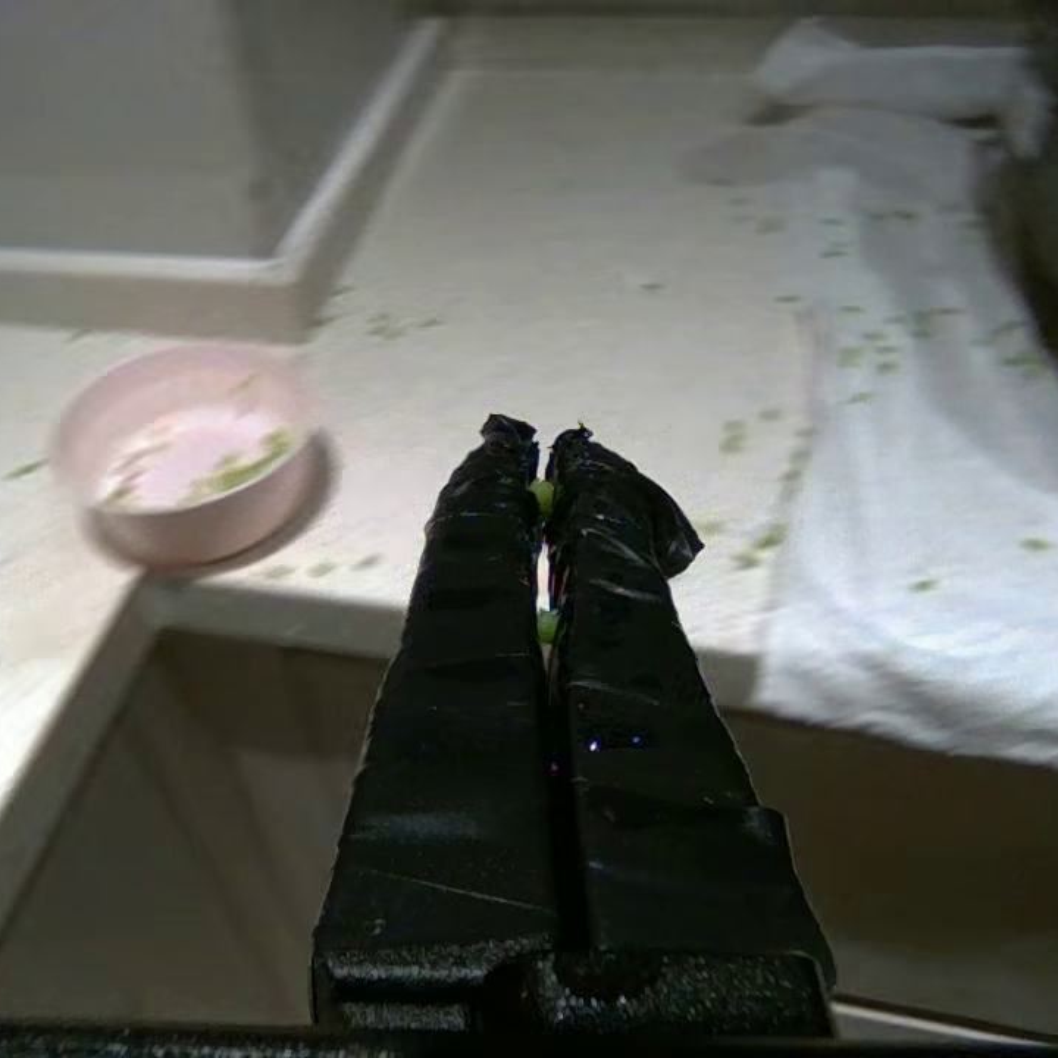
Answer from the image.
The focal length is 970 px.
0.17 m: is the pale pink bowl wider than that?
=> No.
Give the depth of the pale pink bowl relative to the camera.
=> Around 0.476 m.
